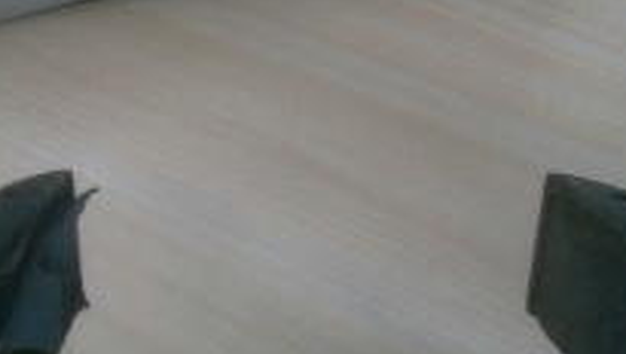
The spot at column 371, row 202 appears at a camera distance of 15.5 centimetres.
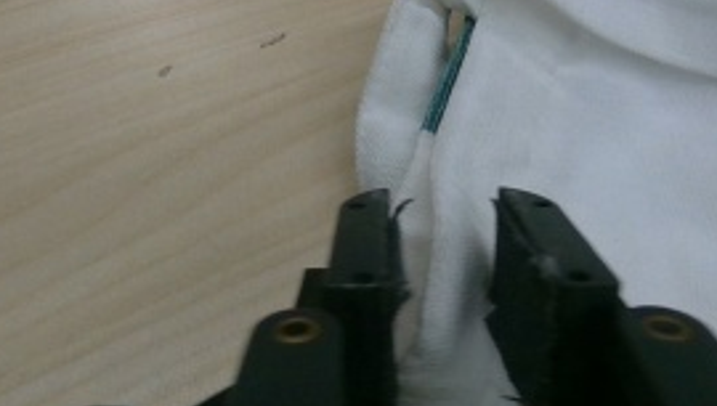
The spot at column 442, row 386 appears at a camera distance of 10.1 centimetres.
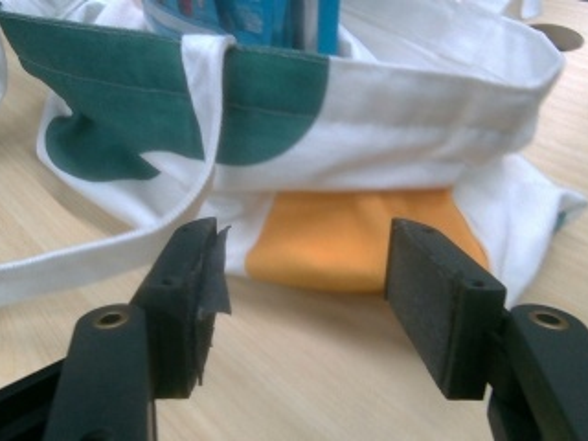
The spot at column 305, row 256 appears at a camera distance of 19.0 centimetres.
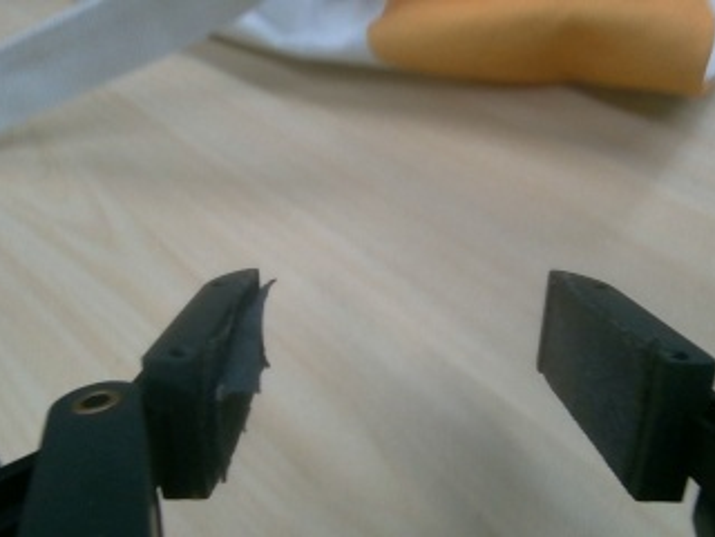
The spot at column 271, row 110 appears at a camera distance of 20.3 centimetres.
